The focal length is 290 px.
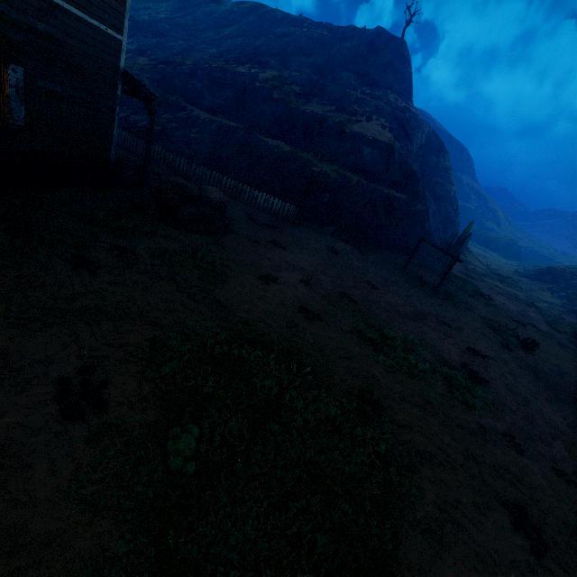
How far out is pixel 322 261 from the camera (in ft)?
43.5

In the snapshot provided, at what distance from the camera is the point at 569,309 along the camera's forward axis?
27.2m

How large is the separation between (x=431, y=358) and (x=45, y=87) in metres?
13.7

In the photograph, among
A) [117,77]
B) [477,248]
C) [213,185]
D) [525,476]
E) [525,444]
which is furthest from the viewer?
[477,248]

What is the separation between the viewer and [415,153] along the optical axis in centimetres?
3309

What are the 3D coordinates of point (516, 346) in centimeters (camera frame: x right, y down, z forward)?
(1030, 263, 1305)

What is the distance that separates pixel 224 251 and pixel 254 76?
1036 inches

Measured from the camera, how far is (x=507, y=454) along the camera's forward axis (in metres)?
6.29

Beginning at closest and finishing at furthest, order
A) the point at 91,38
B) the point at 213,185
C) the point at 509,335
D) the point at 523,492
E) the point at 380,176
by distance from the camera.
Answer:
the point at 523,492 → the point at 91,38 → the point at 509,335 → the point at 213,185 → the point at 380,176

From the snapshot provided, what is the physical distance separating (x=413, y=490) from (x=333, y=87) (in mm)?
35215

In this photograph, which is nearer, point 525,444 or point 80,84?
point 525,444

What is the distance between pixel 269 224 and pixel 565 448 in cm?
1340

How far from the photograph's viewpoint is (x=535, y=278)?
37625mm

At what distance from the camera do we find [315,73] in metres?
34.8

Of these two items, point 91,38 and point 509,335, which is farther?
point 509,335

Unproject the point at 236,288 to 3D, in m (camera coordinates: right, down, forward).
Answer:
(-1.47, -0.01, 8.20)

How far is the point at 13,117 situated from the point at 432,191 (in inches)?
1586

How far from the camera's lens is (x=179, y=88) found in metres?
26.8

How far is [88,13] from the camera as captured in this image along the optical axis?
8.30m

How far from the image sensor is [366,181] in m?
20.8

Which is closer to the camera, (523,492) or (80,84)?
(523,492)

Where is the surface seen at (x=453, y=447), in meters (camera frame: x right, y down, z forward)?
(3.34, 3.23, 5.86)

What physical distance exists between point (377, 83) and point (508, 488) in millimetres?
41772
